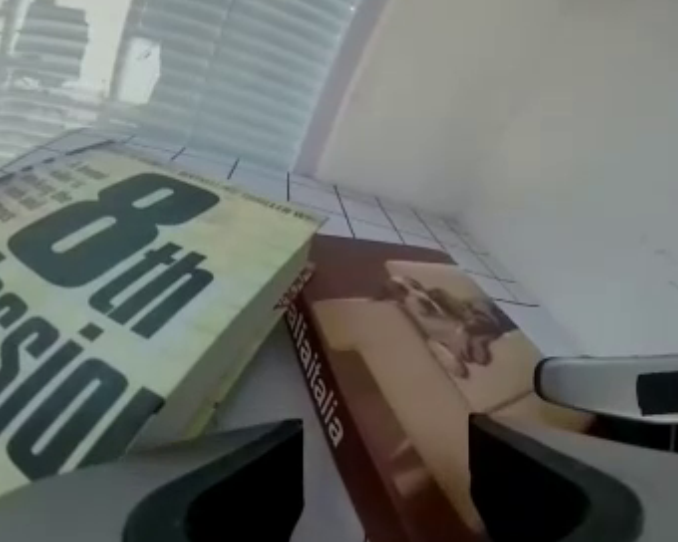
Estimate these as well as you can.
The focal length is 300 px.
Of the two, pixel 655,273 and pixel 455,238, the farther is pixel 455,238.
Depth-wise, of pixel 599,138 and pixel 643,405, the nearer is pixel 643,405.
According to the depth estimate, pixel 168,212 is 5 inches from the camera.
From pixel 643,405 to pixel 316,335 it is 6 inches.
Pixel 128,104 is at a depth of 13 inches.
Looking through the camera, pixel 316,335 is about 5 inches away.
